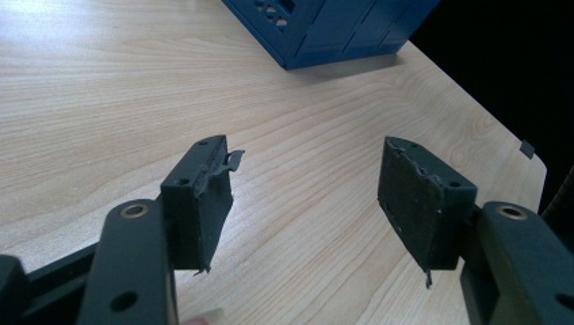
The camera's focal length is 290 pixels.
In terms of depth, which comes first from the camera: the blue file rack at [324, 33] or the surface at [272, 294]?
the surface at [272, 294]
So how far away from us is the surface at [31, 67] in this picture (cm)?
I'd estimate 17.4 centimetres.
Which of the surface at [274, 48] or the surface at [6, 117] is the shorter distance from the camera?
The surface at [6, 117] is the nearer one.
i need the depth for the surface at [230, 96]
Give it in cm.
It's roughly 23.2 centimetres from the lens.
Distance of the surface at [159, 26] from the lens (cm)?
Maybe 24.6 centimetres.
How far off is the surface at [530, 155] from whoever took this picture (cm)?
Estimated at 43.4 centimetres.
